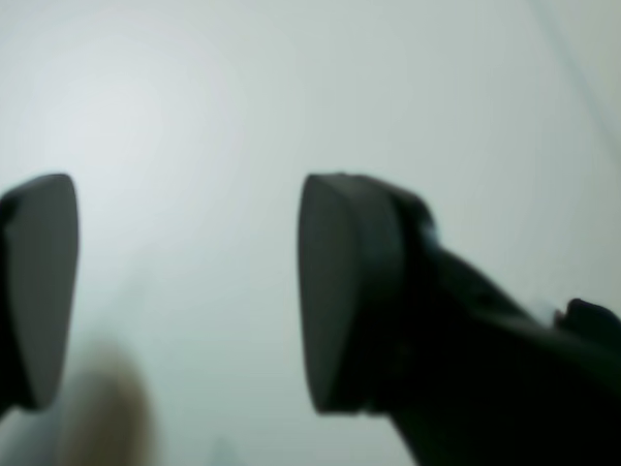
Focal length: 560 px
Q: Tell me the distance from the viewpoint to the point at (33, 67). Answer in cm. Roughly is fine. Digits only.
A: 15
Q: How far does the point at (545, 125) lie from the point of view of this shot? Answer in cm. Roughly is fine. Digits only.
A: 31
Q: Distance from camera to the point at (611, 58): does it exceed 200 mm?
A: yes
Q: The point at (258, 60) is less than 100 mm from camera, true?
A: no
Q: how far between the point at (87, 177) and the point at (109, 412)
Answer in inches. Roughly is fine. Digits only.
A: 3
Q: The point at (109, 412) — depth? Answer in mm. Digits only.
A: 141
